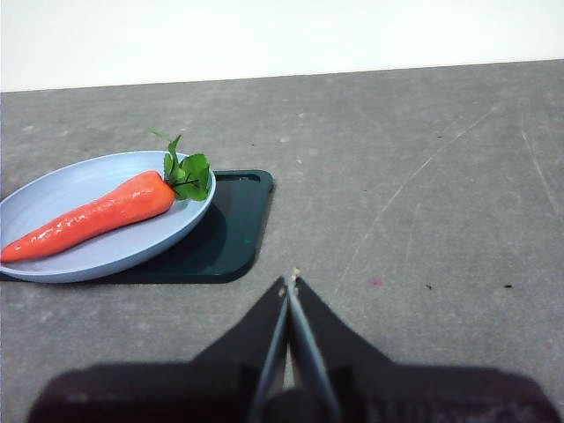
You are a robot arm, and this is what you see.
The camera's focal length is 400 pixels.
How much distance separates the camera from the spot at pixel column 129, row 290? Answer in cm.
about 30.7 centimeters
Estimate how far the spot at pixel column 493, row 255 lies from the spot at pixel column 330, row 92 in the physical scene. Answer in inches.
about 16.5 inches
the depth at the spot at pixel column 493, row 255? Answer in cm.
about 30.3 centimeters
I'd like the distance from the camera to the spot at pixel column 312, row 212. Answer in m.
about 0.371 meters
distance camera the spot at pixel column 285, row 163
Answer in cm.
about 45.6 centimeters
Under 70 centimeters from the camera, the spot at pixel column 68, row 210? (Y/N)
Y
